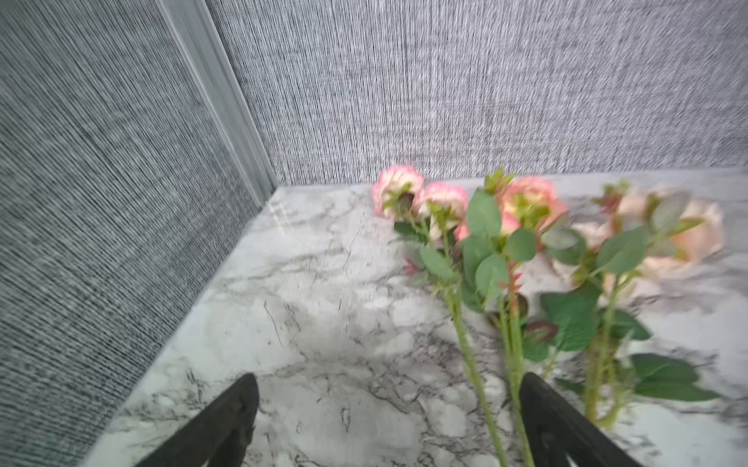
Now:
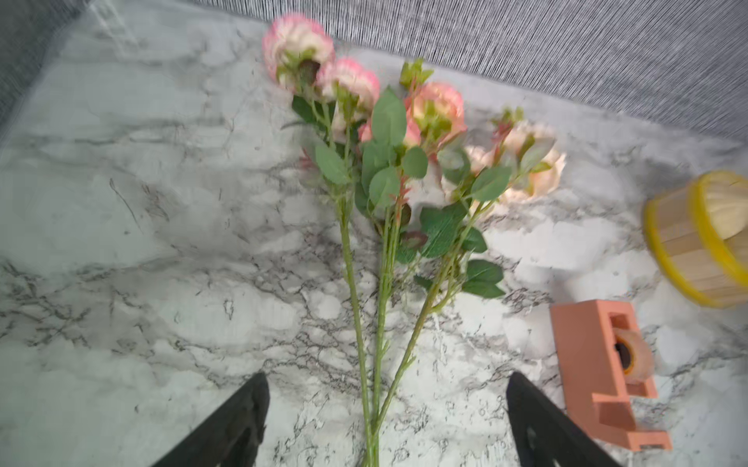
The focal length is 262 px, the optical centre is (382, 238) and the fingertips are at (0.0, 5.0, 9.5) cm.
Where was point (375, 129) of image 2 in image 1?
[471, 227]
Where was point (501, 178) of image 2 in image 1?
[633, 242]
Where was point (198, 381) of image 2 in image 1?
out of view
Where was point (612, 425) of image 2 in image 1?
out of view
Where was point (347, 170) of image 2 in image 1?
[450, 266]
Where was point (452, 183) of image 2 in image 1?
[569, 265]
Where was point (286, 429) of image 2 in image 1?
out of view
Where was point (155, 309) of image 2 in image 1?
[281, 417]
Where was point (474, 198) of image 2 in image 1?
[605, 271]
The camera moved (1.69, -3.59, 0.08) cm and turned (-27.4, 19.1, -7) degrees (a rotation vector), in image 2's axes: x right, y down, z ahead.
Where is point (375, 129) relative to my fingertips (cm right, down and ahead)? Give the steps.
Same point in image 1: (471, 227)
Lens distortion: small, but non-square pixels can throw off triangulation
Estimated depth ≈ 24.9 cm
Right of the camera ≈ -0.6 cm
Down from the camera ≈ -9.7 cm
From the fingertips = (right, down, depth) - fingertips = (-0.6, -9.7, 24.9) - (0.0, 5.0, 9.5) = (-0.6, -14.7, 15.4) cm
Between the fingers? no
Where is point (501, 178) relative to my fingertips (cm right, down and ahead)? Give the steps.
Same point in image 1: (633, 242)
Lens distortion: small, but non-square pixels can throw off triangulation
Estimated depth ≈ 25.2 cm
Right of the camera ≈ 11.4 cm
Down from the camera ≈ -5.4 cm
From the fingertips = (right, down, depth) - fingertips = (11.4, -5.4, 25.2) - (0.0, 5.0, 9.5) = (11.4, -10.4, 15.7) cm
Between the fingers? no
